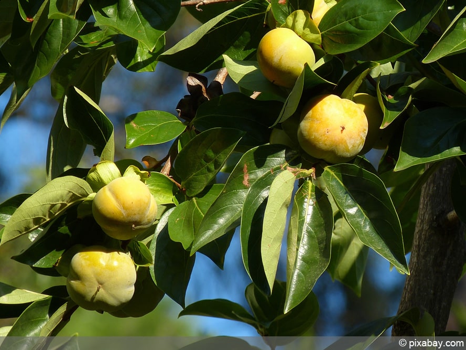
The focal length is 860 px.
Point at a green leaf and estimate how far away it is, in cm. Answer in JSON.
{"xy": [307, 242], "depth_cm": 78.2}
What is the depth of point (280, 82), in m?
0.810
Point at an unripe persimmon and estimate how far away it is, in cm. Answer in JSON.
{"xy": [101, 278], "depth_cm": 80.3}
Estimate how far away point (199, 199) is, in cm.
85.5
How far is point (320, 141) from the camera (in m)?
0.783
